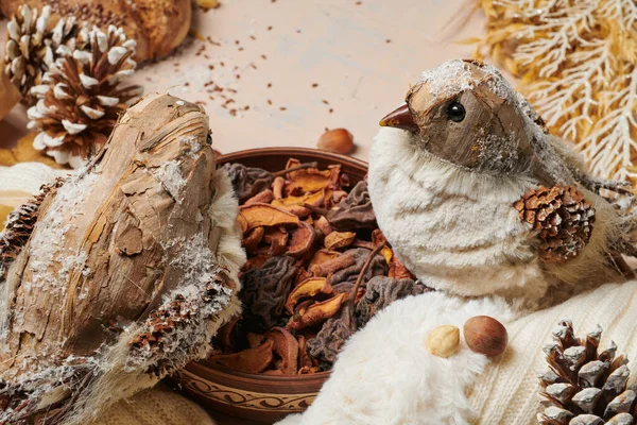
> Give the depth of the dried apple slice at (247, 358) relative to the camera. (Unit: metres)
0.495 metres
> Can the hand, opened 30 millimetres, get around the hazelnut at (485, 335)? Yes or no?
yes
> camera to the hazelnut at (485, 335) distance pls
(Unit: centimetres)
44.4 centimetres
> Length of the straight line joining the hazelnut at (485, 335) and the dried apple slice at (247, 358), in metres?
0.117 metres
